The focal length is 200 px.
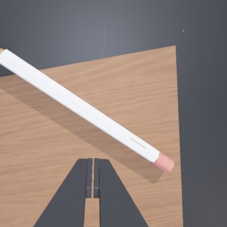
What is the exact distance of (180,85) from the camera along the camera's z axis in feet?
0.45

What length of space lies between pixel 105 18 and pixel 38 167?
4.58 inches

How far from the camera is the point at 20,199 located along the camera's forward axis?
161mm

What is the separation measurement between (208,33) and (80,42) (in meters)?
0.08

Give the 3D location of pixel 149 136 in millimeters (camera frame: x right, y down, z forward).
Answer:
(26, 16, 146)

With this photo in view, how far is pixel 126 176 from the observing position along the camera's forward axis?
15.7 cm

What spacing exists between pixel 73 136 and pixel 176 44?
0.09m

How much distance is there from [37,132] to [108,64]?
0.228ft

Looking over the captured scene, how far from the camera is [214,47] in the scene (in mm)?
129

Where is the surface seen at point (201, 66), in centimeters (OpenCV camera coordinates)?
(5.6, -3.0, 13.2)

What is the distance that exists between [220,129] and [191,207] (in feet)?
0.24

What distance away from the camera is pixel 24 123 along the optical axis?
13.8cm

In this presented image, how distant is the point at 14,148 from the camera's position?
0.474 ft

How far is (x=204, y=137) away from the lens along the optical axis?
5.91 inches

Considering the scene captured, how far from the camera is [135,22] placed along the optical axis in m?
0.12

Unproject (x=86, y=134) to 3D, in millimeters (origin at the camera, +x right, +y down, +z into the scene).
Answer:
(-20, 15, 143)

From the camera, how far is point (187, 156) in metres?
0.15
